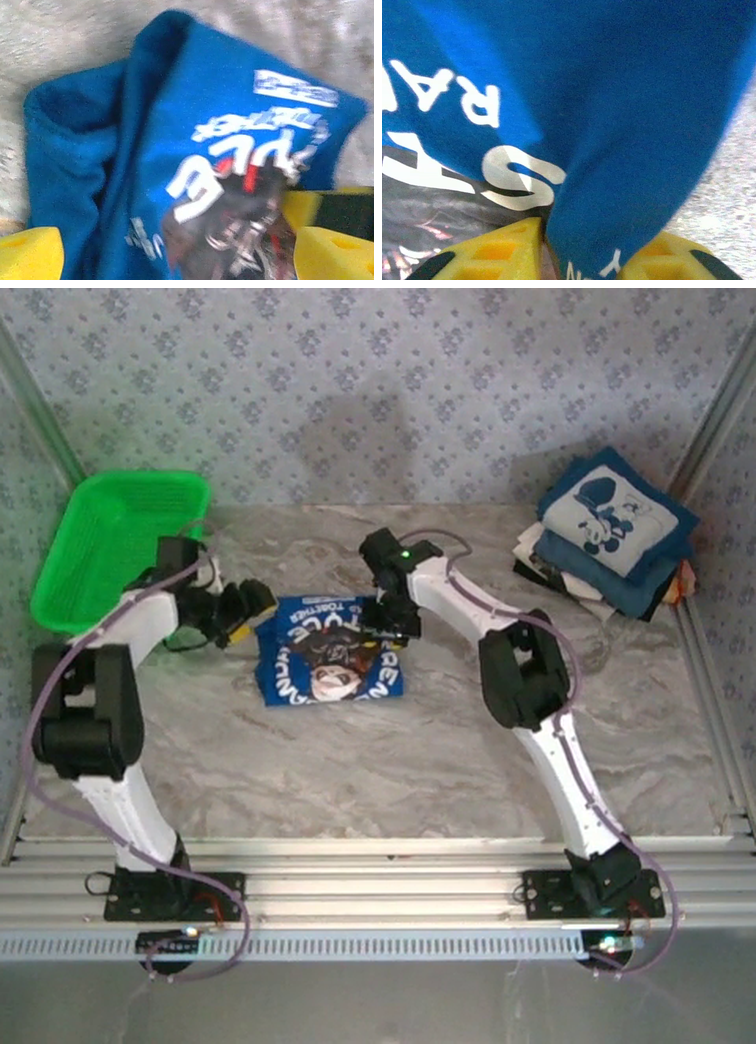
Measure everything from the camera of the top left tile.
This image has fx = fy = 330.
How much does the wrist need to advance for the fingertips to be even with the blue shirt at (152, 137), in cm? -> 5.8 cm in the pointing direction.
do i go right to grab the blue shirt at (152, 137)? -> Nope.
